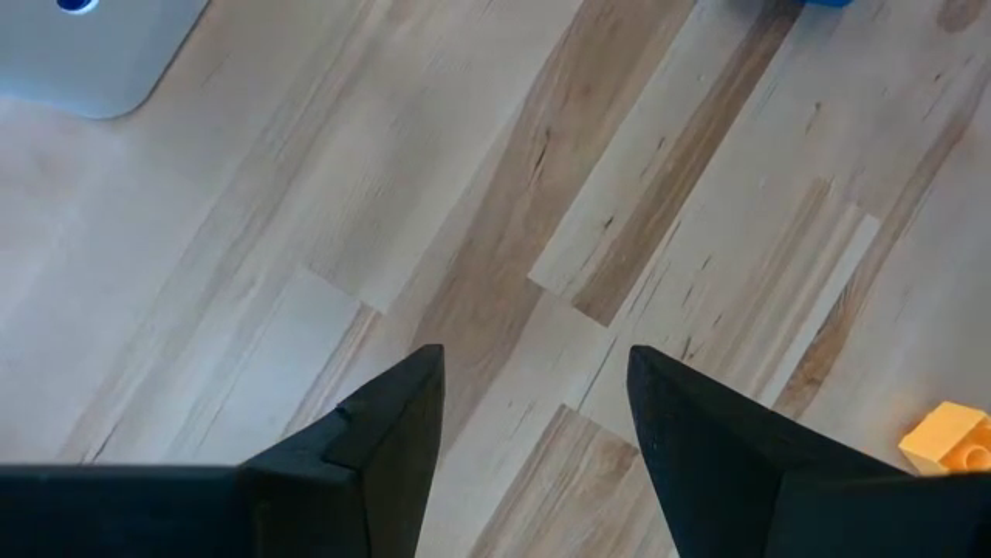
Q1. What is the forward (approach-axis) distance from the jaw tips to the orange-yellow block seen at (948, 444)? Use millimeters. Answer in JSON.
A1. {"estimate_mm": 85}

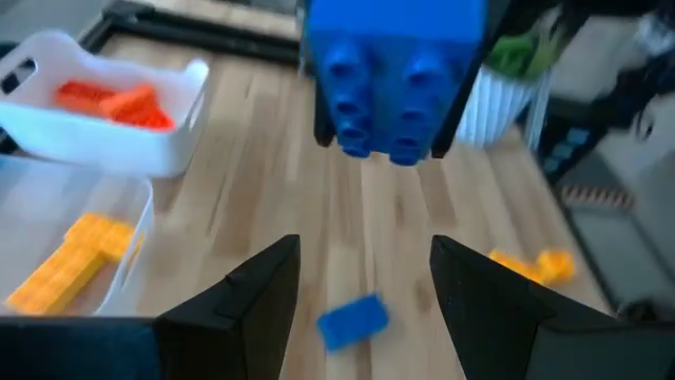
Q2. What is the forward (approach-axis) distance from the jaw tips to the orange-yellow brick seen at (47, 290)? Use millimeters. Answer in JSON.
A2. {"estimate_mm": 136}

